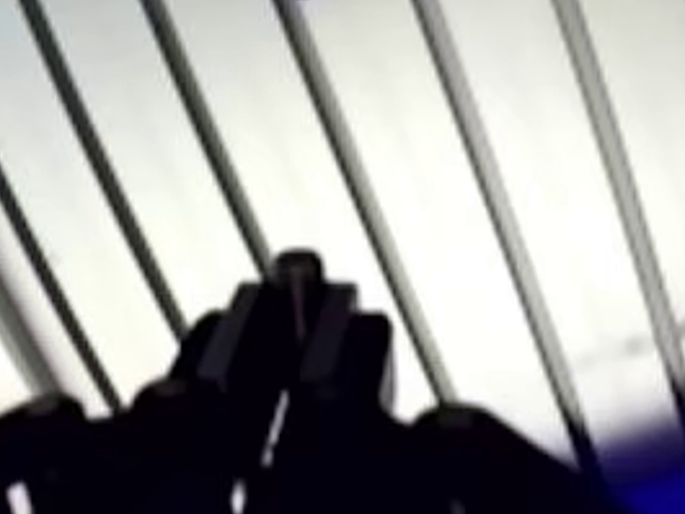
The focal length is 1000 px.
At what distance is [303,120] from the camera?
1.271 ft

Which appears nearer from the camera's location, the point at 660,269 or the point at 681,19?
the point at 681,19

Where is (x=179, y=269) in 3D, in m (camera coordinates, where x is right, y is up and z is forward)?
(-0.070, -0.006, 0.421)

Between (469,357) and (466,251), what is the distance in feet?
0.162

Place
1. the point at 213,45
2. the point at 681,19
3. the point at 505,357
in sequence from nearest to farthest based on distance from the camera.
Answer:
the point at 681,19 < the point at 213,45 < the point at 505,357

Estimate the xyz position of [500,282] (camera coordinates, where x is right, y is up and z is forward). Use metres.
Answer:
(0.065, -0.011, 0.406)

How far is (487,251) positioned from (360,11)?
110 mm

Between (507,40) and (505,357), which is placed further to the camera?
(505,357)

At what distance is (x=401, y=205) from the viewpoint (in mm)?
396

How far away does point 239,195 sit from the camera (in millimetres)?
411

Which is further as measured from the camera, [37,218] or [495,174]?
[37,218]

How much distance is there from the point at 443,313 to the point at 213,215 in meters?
0.104

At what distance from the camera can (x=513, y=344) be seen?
416 millimetres

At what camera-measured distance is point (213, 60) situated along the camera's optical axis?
15.03 inches

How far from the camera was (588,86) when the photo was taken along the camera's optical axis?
0.374 m

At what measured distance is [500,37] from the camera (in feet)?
1.192

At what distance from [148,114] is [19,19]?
0.068m

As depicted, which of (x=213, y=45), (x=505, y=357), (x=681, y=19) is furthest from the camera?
(x=505, y=357)

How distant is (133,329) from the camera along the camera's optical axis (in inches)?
17.24

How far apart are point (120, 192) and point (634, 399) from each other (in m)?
0.241

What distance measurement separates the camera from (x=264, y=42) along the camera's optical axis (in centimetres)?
37.6

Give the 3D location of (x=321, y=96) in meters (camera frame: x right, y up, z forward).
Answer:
(-0.008, 0.063, 0.388)

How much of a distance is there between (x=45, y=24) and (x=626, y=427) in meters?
0.307
